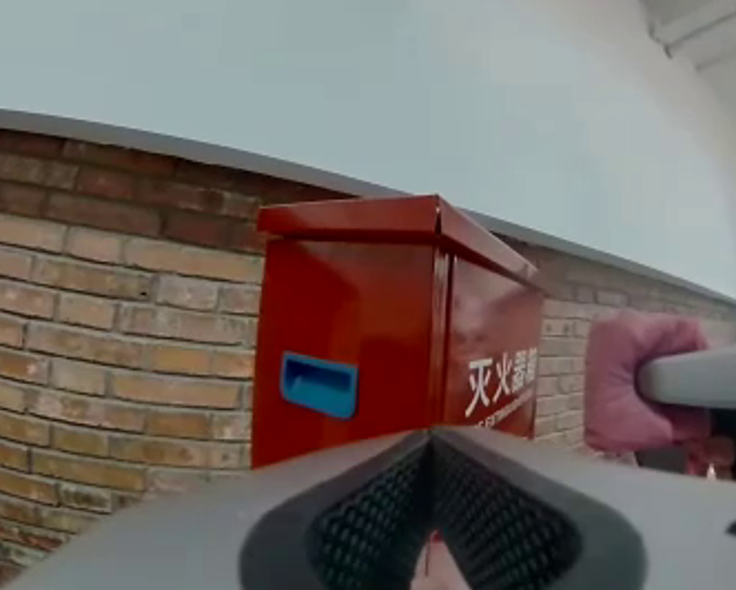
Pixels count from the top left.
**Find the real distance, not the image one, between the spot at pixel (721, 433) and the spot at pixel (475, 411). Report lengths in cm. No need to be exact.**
17

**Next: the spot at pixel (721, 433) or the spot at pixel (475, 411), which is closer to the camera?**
spot at pixel (721, 433)

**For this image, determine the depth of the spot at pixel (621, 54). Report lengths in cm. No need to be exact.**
91

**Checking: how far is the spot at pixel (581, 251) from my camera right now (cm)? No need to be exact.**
83

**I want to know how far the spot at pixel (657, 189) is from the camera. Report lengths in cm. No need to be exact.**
94

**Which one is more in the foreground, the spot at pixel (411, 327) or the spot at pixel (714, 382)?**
spot at pixel (714, 382)

